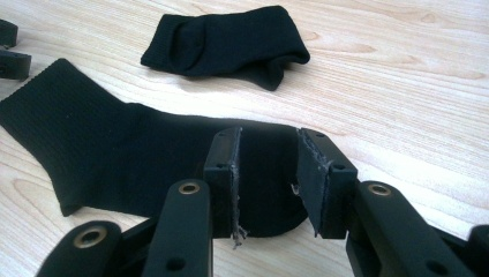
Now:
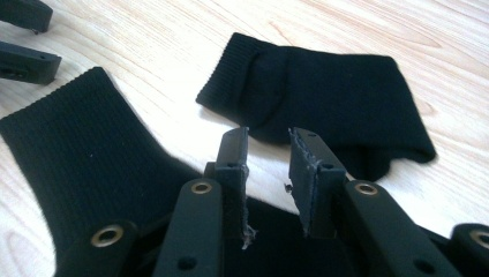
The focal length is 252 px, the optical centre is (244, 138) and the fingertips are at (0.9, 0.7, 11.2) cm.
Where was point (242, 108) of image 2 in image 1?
[175, 61]
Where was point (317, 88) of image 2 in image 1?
[228, 35]
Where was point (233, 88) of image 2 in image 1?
[165, 49]
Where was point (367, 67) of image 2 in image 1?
[263, 15]
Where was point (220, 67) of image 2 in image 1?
[155, 38]
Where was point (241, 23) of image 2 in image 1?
[170, 9]
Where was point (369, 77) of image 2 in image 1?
[265, 22]
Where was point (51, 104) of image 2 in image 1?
[29, 90]
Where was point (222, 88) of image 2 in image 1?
[158, 51]
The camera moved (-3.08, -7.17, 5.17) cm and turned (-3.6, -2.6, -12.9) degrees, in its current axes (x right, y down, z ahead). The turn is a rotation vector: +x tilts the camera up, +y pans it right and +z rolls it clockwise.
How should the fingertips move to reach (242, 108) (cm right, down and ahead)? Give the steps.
Match in image 1: (175, 61)
Lens distortion: small
Corrected for the turn = (175, 61) rotated by (3.6, 2.6, 12.9) degrees = (206, 32)
Disparity in y = 32 - 108 = -76 px
Pixels from centre = 32 - 138 = -106 px
Depth = (focal length * move down - pixels from centre * move ahead) / disparity = (252 * (-7.17) - (-106) * 5.17) / (-76) = (-1806.84 - (-548.02)) / (-76) = -1258.82 / (-76) = 16.6 cm
Right of the camera = (x - centre x) * depth / focal length = (242 - 244) * 16.6 / 252 = -0.1 cm
Down from the camera = (y - centre y) * depth / focal length = (108 - 138) * 16.6 / 252 = -2.0 cm
Offset = (right, down, depth) - fingertips = (-0.1, -2.0, 16.6) - (0.9, 0.7, 11.2) = (-1.0, -2.7, 5.4) cm
Between the fingers? no
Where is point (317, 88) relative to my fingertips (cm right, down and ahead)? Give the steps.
Match in image 1: (228, 35)
Lens distortion: small
Corrected for the turn = (228, 35) rotated by (3.6, 2.6, 12.9) degrees = (265, 16)
Disparity in y = 16 - 88 = -72 px
Pixels from centre = 16 - 138 = -122 px
Depth = (focal length * move down - pixels from centre * move ahead) / disparity = (252 * (-7.17) - (-122) * 5.17) / (-72) = (-1806.84 - (-630.74)) / (-72) = -1176.1 / (-72) = 16.3 cm
Right of the camera = (x - centre x) * depth / focal length = (317 - 244) * 16.3 / 252 = 4.7 cm
Down from the camera = (y - centre y) * depth / focal length = (88 - 138) * 16.3 / 252 = -3.2 cm
Offset = (right, down, depth) - fingertips = (4.7, -3.2, 16.3) - (0.9, 0.7, 11.2) = (3.8, -3.9, 5.1) cm
Between the fingers? no
